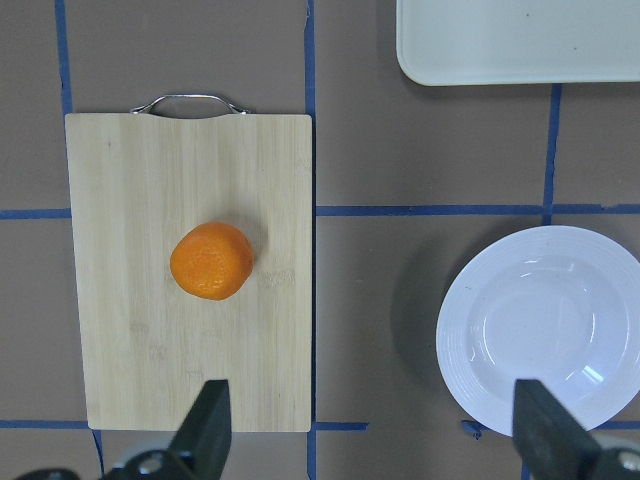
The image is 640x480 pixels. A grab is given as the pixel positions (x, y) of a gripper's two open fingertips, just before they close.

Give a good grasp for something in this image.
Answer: [[185, 221], [245, 296]]

